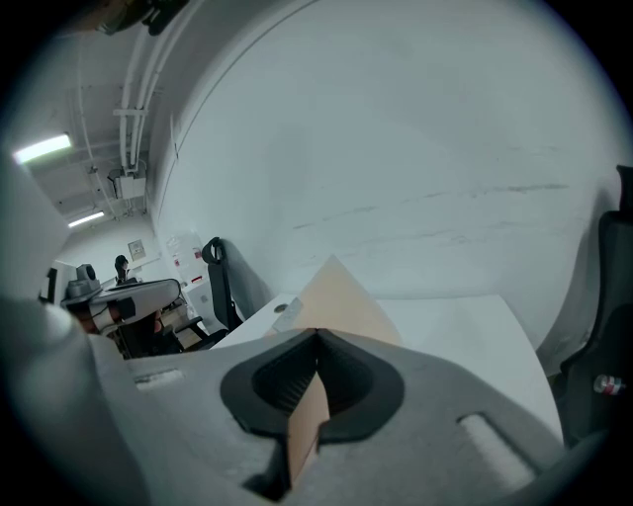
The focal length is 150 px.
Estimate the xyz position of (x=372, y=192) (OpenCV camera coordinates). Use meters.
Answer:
(0.169, -0.181, 0.421)

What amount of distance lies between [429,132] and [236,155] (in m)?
0.82

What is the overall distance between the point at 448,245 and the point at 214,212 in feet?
4.13

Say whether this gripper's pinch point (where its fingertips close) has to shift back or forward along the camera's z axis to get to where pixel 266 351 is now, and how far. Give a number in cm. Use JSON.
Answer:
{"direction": "back", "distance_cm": 3.9}

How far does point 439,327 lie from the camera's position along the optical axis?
0.960 ft

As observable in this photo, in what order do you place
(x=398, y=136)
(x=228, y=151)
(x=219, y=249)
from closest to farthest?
(x=398, y=136), (x=228, y=151), (x=219, y=249)

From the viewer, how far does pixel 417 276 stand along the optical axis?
16.56 inches

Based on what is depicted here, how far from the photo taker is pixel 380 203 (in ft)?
1.38

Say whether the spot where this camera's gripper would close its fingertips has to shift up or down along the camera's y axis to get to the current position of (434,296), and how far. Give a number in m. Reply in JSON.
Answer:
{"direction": "down", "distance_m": 0.097}

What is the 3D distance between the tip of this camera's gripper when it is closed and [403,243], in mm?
422

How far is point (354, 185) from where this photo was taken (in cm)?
44.0

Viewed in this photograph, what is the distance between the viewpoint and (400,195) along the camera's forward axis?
38.4 centimetres

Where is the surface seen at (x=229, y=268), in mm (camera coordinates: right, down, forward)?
(-650, 125, 1017)

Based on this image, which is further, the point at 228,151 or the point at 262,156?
the point at 228,151

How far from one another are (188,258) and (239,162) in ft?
3.47

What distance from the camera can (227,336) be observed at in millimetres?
493

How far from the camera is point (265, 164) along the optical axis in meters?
0.57

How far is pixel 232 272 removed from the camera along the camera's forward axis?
1011 millimetres

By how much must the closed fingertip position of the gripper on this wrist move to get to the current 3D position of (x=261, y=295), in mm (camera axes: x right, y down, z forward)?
(-351, 234, 800)

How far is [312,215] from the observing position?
0.55 m

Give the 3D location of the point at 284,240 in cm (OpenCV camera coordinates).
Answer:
(-14.7, -4.9, 65.8)

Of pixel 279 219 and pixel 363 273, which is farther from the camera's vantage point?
pixel 279 219

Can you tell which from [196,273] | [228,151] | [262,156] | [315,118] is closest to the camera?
[315,118]

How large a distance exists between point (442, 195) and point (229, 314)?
3.715 ft

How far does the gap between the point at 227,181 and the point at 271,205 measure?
0.38 meters

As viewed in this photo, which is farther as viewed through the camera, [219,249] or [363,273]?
[219,249]

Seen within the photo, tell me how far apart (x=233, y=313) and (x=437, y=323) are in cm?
108.0
